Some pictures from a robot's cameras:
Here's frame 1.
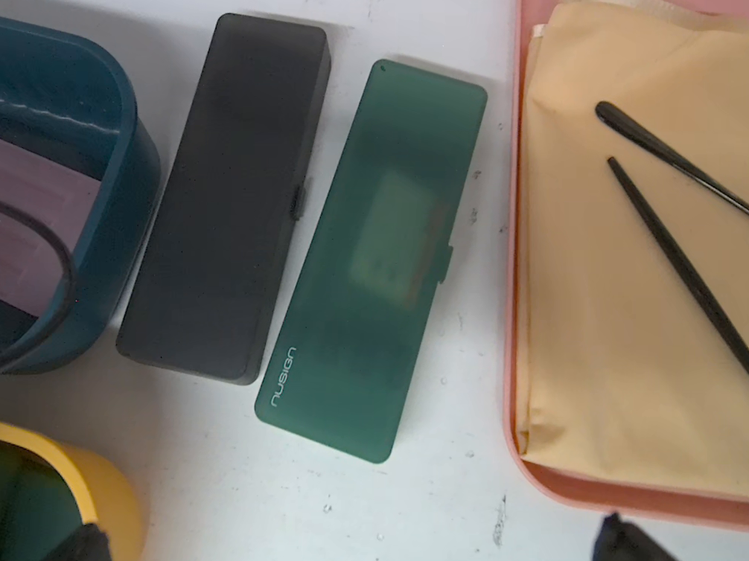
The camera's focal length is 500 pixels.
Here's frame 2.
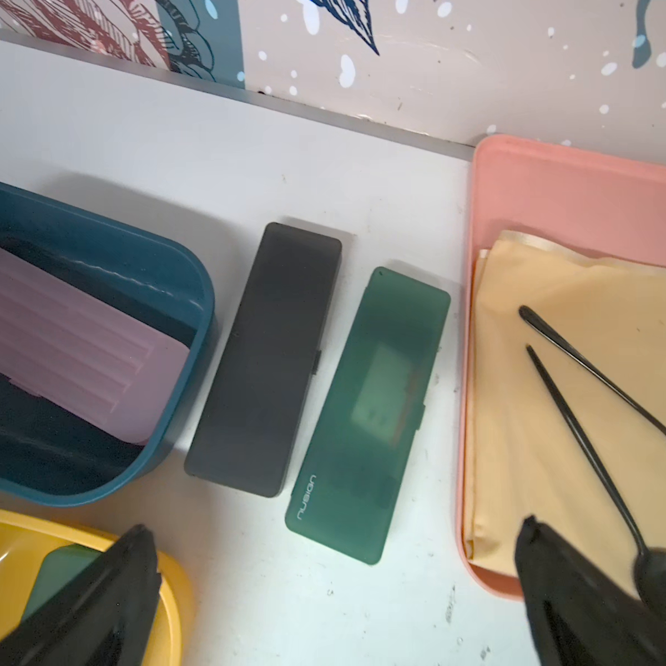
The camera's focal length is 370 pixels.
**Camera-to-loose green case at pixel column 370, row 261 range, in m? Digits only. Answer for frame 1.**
0.259

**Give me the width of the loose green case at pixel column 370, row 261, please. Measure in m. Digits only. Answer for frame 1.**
0.069

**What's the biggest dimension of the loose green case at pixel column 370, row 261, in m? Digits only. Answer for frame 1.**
0.196

